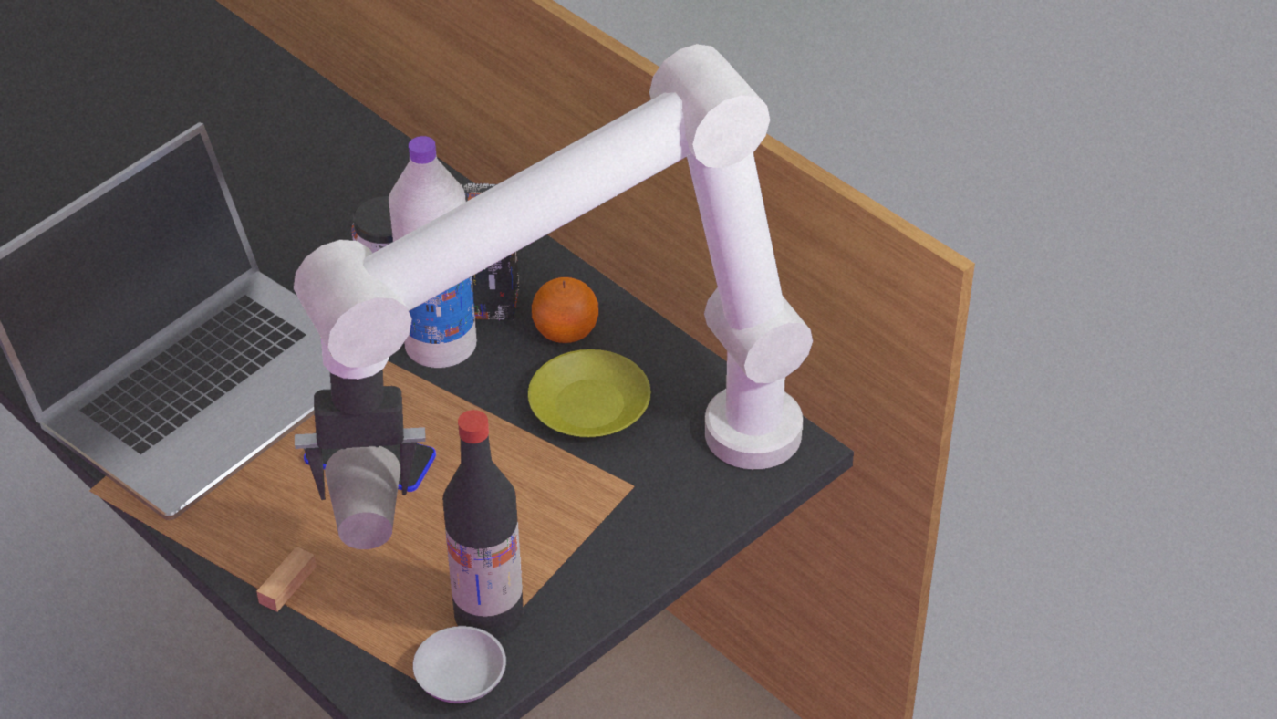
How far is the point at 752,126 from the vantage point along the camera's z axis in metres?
2.182

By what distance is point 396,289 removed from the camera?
2.129 metres

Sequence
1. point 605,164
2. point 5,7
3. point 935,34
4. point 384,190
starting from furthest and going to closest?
point 935,34
point 5,7
point 384,190
point 605,164

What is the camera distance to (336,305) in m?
2.102

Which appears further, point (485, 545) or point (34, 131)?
point (34, 131)

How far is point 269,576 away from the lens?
243.6 cm

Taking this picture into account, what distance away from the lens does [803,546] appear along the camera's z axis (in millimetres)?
3073

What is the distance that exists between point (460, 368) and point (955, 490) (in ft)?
4.119

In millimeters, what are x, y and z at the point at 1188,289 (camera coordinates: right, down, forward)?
(1002, -127, 4006)

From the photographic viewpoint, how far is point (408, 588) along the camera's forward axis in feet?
7.945

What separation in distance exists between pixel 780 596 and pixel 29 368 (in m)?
1.160

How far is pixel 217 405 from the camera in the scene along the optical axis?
102.68 inches

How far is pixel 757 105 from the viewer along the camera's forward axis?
2.167m

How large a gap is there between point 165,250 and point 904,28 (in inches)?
90.25

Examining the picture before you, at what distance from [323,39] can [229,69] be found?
0.305m

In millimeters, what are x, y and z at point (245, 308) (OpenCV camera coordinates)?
(-488, -63, 2728)

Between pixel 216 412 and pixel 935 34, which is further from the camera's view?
pixel 935 34

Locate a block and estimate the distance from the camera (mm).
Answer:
[286,578], 2406 mm

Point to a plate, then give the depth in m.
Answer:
(589,392), 2.632 m
